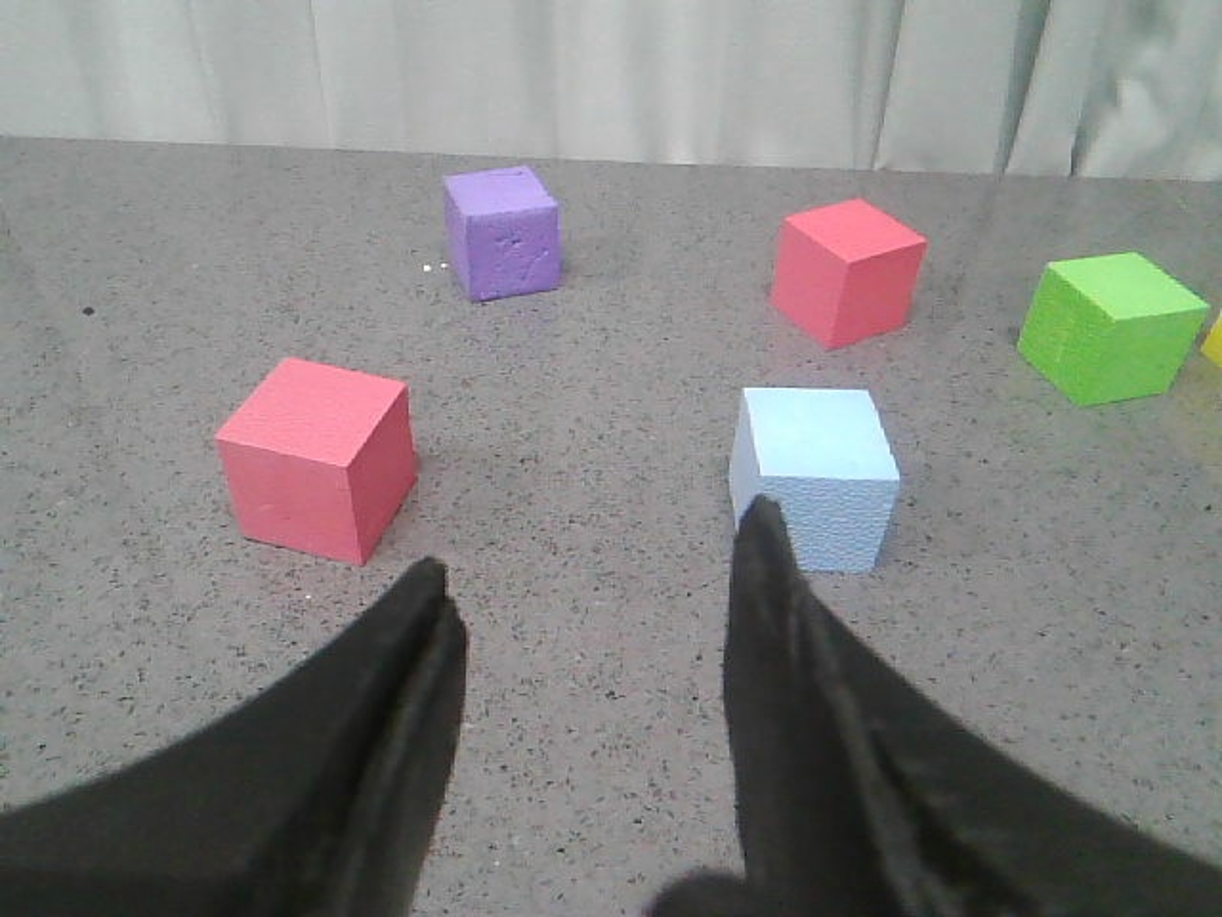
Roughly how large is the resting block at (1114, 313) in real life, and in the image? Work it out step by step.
Real size ~ 9.1 cm
Edge pixels: (1072, 399), (1142, 259)
Size in the image = sqrt((1142 - 1072)**2 + (399 - 259)**2) = 157 px
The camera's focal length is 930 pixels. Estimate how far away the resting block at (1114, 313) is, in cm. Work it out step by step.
Distance = focal length * real size / size in the image = 930 * 9.1 / 157 = 53.9 cm
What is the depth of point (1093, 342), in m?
0.512
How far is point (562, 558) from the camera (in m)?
0.430
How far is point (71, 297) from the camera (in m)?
0.586
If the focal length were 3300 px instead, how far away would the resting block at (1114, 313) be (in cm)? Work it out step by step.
Distance = focal length * real size / size in the image = 3300 * 9.1 / 157 = 191.3 cm
